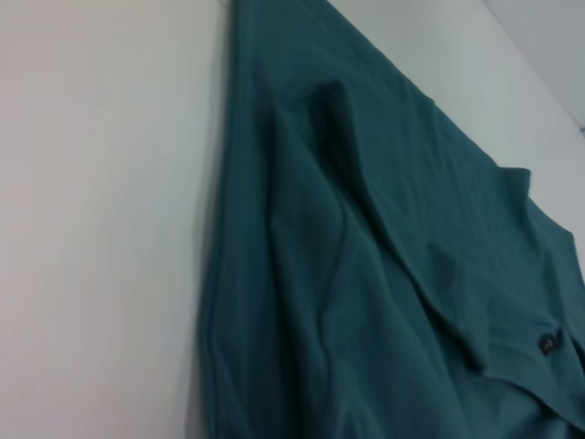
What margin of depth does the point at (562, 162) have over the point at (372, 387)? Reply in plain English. Approximately 22.9 inches.
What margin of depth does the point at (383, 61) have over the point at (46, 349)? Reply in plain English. Approximately 11.7 inches.
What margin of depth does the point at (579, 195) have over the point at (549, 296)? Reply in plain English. Approximately 12.5 inches.
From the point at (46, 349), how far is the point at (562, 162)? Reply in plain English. 32.8 inches or so.
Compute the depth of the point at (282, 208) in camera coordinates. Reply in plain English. 10.4 inches from the camera.
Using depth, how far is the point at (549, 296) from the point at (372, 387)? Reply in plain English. I get 12.6 inches.
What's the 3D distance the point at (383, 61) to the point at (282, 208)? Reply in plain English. Roughly 9.8 inches.
